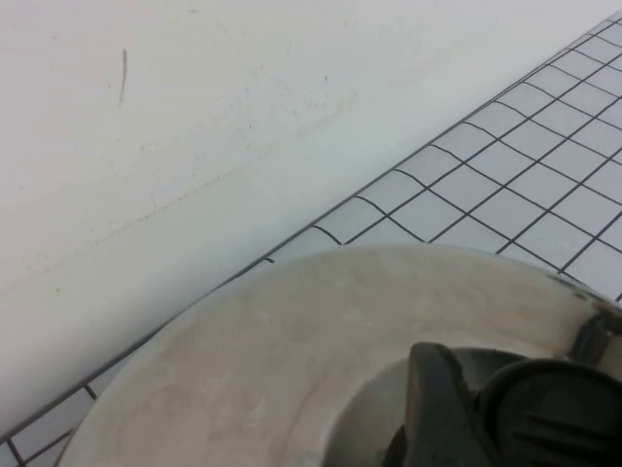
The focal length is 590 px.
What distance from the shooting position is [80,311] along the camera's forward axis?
35.2cm

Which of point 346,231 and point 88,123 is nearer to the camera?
point 88,123

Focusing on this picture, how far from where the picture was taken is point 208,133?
34.8 cm

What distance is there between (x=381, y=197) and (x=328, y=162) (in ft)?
0.203

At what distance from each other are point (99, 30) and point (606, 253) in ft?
1.225

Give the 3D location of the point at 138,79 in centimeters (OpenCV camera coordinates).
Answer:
(-8.5, -8.1, 29.6)

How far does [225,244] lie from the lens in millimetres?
411

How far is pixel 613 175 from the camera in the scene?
0.502 metres

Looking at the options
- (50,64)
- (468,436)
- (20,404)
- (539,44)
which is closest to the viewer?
(468,436)

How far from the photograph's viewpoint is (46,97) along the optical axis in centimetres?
26.8

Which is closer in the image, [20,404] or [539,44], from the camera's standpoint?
[20,404]

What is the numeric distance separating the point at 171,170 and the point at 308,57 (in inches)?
4.47

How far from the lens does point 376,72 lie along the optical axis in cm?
43.0

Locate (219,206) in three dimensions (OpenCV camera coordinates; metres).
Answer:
(-0.058, -0.023, 0.387)

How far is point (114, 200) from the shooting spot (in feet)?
1.071

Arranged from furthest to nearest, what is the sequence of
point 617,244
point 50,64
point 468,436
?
point 617,244 → point 50,64 → point 468,436

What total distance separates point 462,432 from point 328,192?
0.390m

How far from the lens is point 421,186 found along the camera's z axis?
49.0 centimetres

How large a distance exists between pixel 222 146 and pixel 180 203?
4.4 cm

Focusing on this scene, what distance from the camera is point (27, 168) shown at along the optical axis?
28.0 cm

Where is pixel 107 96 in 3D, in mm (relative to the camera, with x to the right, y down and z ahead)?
(-98, -71, 289)

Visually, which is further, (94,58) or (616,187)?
(616,187)

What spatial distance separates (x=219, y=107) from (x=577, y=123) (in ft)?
1.219
